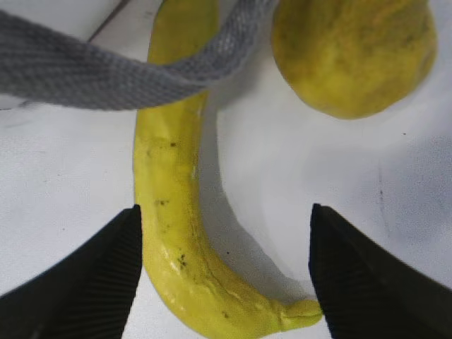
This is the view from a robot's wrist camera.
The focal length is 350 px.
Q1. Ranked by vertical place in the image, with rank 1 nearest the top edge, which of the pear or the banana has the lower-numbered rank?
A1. the pear

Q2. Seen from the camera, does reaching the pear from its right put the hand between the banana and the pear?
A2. no

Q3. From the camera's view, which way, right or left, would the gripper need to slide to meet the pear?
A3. right

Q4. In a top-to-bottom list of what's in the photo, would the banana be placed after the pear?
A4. yes

